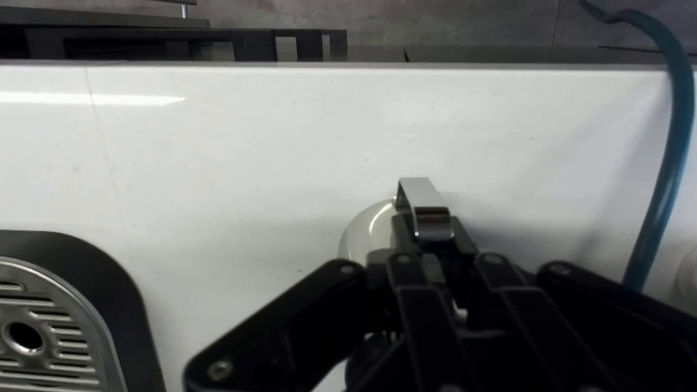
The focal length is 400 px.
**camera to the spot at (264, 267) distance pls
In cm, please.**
Somewhere near 27.2 centimetres.

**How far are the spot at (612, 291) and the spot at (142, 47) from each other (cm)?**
The distance is about 40.6 centimetres.

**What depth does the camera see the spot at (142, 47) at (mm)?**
The spot at (142, 47) sits about 371 millimetres away.

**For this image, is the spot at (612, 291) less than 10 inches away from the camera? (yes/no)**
yes

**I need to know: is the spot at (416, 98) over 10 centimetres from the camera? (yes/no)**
yes

